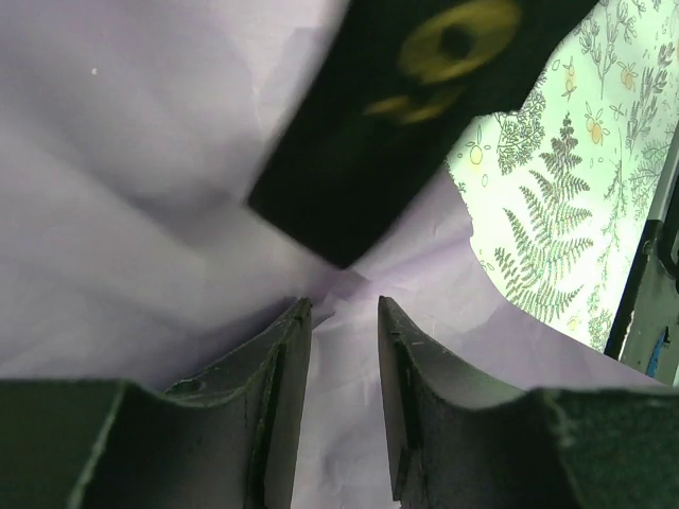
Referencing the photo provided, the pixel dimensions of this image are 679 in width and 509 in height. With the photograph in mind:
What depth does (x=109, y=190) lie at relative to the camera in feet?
0.38

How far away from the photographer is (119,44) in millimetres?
113

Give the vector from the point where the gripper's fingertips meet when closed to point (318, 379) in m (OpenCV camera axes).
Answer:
(-0.008, 0.027, 0.009)

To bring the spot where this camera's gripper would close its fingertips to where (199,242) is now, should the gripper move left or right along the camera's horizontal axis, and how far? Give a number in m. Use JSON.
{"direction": "left", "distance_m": 0.043}

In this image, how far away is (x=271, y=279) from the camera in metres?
0.14

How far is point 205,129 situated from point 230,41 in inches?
1.16

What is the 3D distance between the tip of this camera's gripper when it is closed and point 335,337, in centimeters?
1.6

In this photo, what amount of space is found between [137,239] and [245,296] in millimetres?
38

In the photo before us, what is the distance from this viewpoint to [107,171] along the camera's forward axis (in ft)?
0.37

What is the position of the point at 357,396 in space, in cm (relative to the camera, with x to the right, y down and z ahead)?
(0.4, 5.7, 16.7)

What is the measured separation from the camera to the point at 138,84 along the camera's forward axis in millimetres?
116

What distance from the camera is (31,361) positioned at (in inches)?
4.28

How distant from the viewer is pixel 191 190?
127mm

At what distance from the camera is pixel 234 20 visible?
0.13m

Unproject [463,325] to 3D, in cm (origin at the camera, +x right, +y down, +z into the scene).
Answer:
(5.6, 3.3, 19.9)

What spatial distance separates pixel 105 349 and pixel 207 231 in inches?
1.75

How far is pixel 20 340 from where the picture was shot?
0.11 metres

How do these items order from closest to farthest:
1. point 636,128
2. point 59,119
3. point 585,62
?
point 59,119
point 585,62
point 636,128

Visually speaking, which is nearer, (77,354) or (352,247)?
(77,354)

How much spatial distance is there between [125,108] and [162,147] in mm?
14

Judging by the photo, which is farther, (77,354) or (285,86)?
(285,86)

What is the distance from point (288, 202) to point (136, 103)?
53mm

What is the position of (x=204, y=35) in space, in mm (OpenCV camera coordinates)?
(-43, -67, 125)

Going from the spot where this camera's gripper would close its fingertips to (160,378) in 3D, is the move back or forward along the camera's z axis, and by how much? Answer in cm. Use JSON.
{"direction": "back", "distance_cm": 2.1}

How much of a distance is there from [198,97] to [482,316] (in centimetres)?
15.9

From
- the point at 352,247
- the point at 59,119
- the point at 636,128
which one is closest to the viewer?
the point at 59,119

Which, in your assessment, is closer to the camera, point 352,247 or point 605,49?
point 352,247
